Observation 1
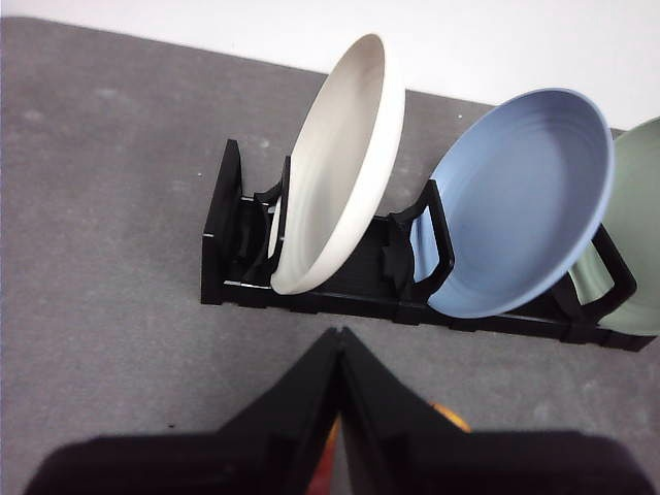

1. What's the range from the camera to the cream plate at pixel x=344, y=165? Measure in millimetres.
363 millimetres
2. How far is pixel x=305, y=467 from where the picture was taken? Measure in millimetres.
80 millimetres
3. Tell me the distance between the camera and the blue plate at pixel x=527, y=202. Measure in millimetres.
384 millimetres
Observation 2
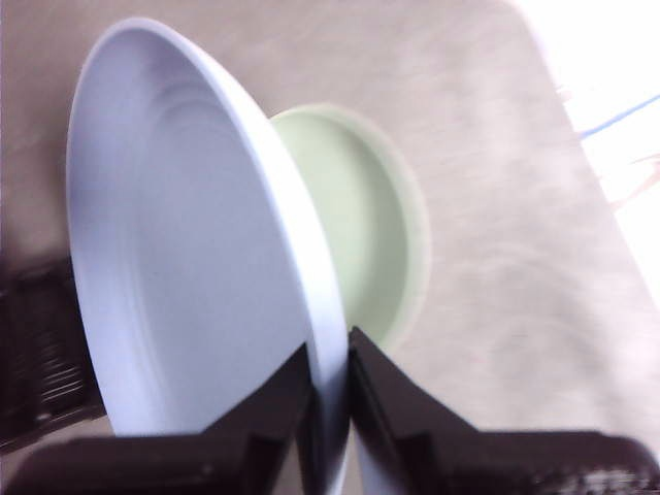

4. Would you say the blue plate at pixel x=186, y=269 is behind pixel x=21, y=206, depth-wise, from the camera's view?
No
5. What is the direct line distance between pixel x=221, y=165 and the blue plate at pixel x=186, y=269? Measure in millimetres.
57 millimetres
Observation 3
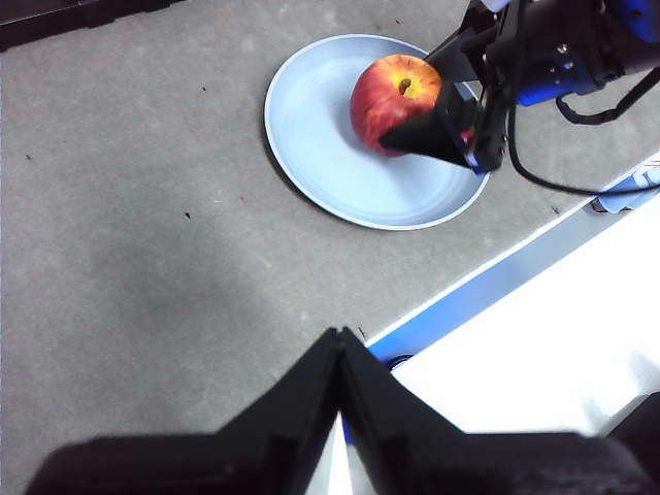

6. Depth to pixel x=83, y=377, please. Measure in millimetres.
298 millimetres
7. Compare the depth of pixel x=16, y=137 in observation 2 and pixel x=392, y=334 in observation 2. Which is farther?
Pixel x=16, y=137 in observation 2
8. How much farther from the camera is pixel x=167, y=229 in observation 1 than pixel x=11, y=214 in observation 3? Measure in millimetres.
99 millimetres
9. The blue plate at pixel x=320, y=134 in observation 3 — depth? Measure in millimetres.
400 millimetres
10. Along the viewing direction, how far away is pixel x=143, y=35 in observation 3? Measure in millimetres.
412 millimetres
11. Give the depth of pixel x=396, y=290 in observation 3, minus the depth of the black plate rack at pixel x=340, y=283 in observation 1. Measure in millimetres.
-55 millimetres
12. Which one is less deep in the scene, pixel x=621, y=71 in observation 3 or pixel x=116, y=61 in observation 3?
Pixel x=621, y=71 in observation 3
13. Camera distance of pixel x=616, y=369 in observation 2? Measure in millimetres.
668 millimetres
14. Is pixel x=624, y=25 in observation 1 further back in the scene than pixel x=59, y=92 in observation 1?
Yes
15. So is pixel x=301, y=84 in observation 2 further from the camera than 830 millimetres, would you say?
No
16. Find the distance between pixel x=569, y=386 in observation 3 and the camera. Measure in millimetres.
354 millimetres
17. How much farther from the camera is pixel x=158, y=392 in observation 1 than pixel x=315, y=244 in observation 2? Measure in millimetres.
210 millimetres
